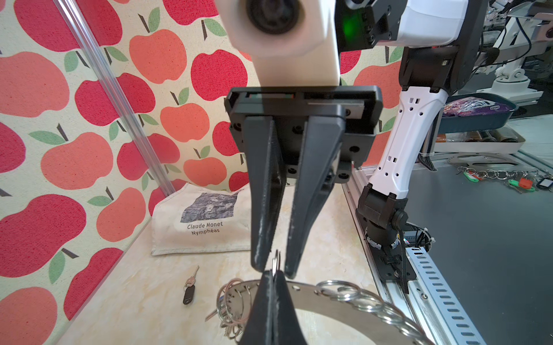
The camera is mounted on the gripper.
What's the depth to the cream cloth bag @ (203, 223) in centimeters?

54.7

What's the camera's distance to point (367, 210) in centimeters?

41.0

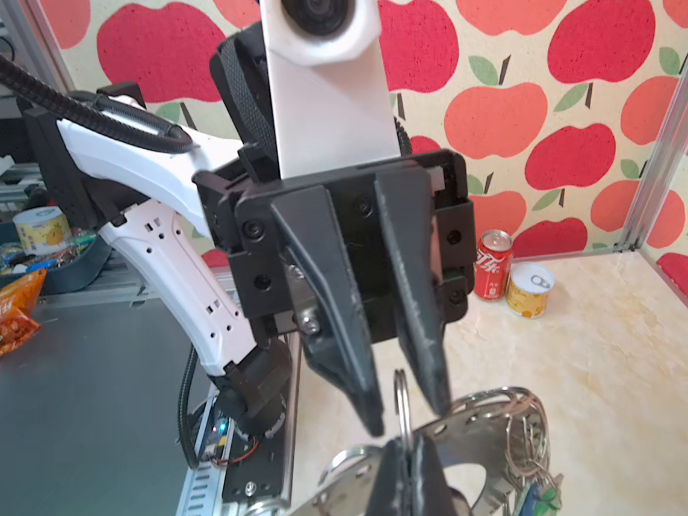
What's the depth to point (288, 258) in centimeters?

15.0

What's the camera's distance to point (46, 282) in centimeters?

83.4

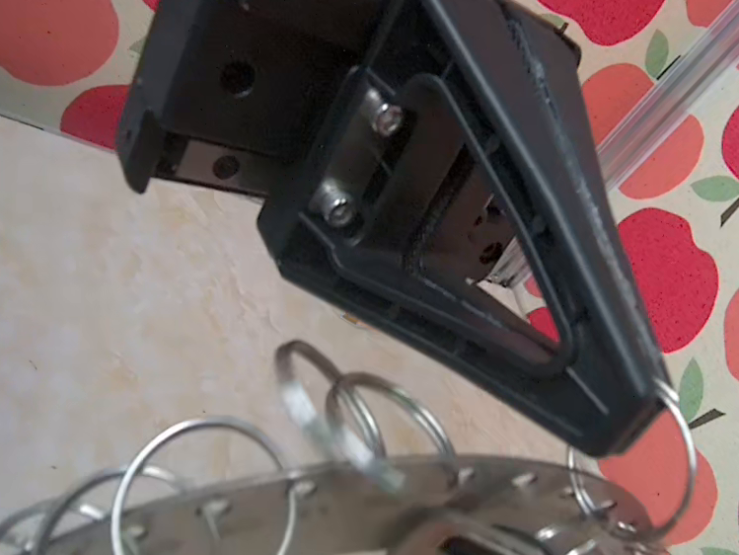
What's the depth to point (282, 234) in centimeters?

14.0

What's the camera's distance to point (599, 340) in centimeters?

9.8

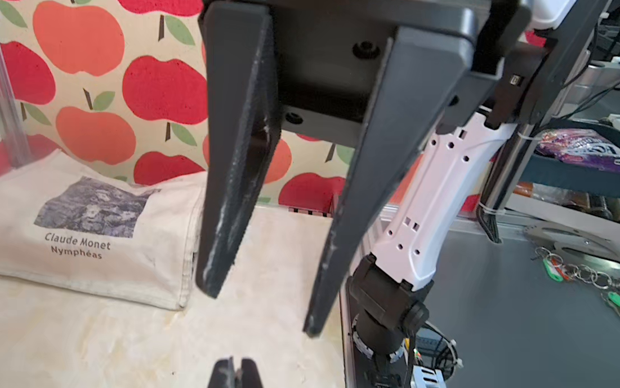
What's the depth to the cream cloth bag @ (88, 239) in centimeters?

53.2

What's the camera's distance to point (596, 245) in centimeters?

84.7

